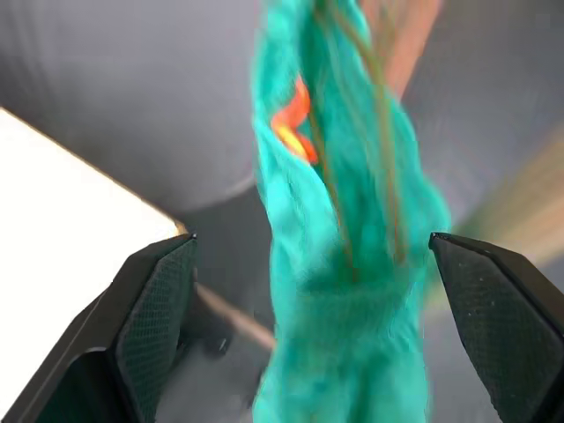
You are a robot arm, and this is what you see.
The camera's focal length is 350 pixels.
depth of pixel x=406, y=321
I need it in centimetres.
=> Roughly 10.7 centimeters
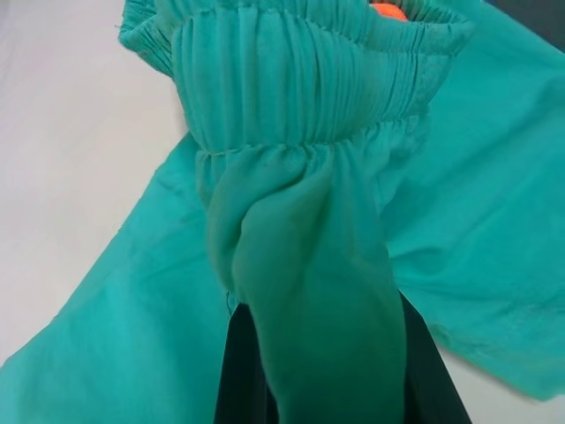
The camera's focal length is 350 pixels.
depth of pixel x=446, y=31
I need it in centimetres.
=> Roughly 10.1 centimeters
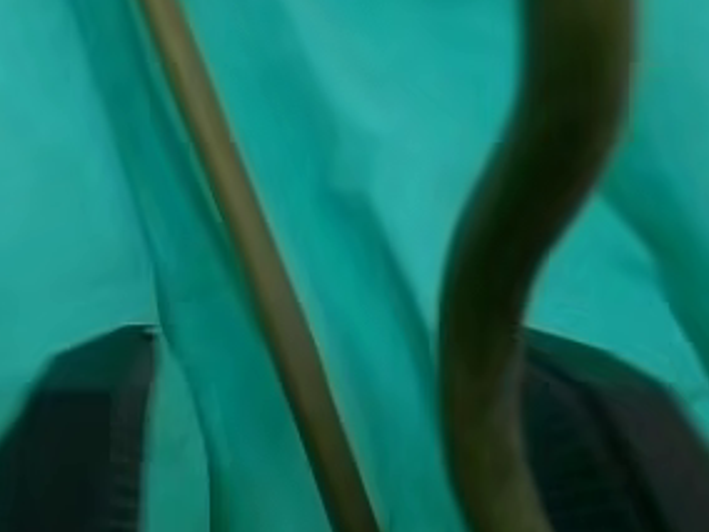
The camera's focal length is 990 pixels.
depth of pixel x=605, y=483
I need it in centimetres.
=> Roughly 7.4 centimeters
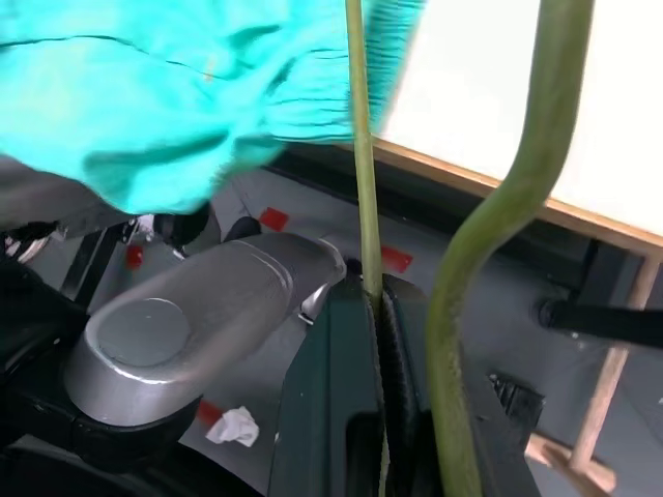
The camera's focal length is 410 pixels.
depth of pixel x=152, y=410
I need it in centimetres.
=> Roughly 25.6 centimeters
